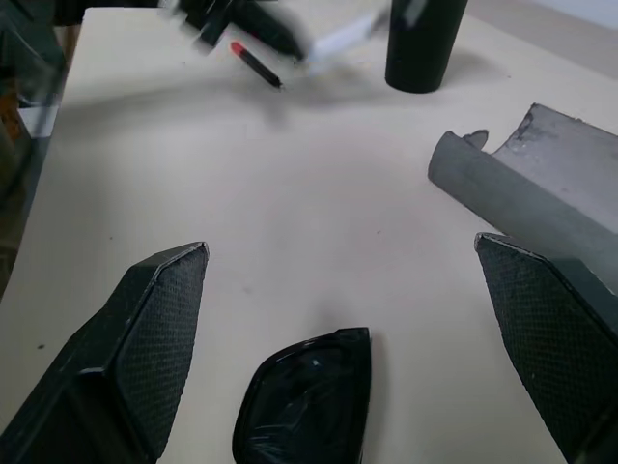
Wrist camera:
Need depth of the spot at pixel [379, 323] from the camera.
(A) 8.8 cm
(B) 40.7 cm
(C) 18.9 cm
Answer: C
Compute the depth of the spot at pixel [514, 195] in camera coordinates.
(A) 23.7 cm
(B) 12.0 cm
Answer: A
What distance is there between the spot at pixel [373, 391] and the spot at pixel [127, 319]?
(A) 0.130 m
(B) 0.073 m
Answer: A
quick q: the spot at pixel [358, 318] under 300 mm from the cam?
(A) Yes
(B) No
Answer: A
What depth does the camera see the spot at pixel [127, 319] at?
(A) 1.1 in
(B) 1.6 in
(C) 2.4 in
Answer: C
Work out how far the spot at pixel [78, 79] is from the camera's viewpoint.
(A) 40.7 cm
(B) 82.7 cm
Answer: A
